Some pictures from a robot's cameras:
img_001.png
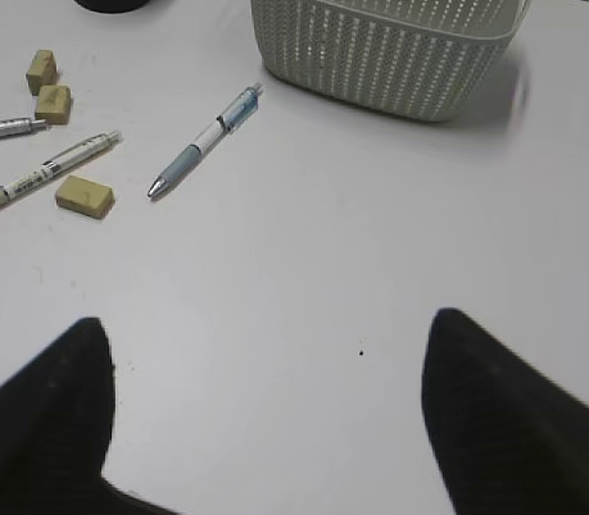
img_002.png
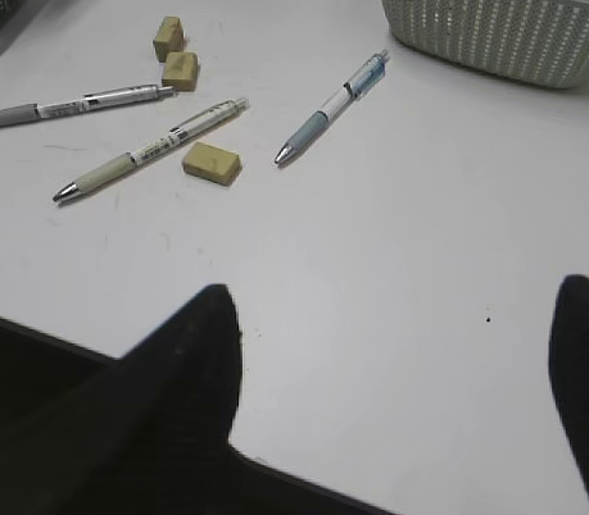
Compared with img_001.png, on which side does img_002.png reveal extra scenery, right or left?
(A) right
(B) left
(B)
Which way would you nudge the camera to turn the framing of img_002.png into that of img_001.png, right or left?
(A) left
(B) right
(B)
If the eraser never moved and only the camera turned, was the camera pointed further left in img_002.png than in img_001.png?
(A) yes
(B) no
(A)
